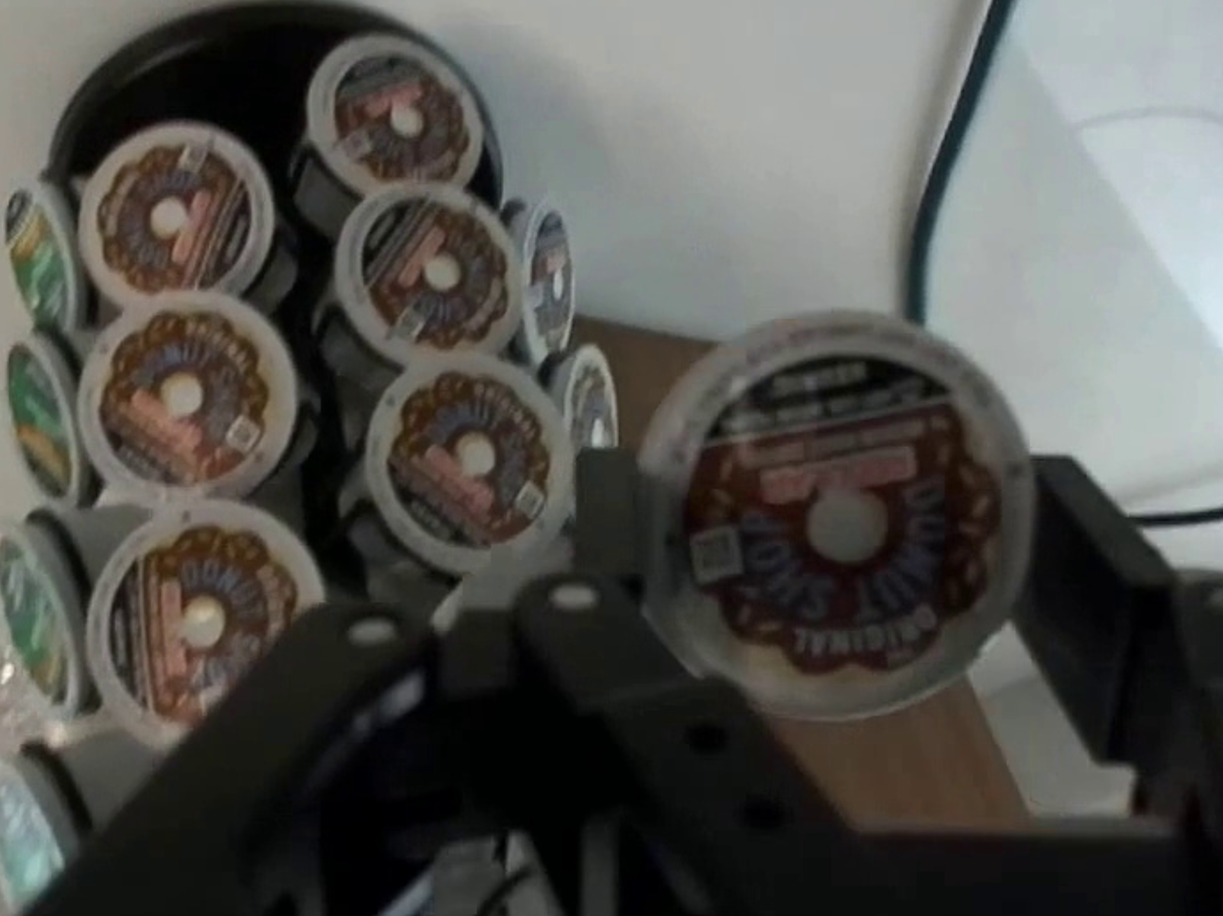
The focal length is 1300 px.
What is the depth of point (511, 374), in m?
0.301
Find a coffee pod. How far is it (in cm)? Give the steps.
Pixel: (832, 454)
Edge pixels: (829, 312), (848, 718)
Size in the image = √((848 − 829)² + (718 − 312)²) = 406 px
Physical size ≈ 5.0 cm
Distance from the camera = focal length × physical size / size in the image = 1300 × 5.0 / 406 = 16.0 cm
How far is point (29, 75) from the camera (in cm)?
38.9
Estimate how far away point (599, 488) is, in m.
0.150
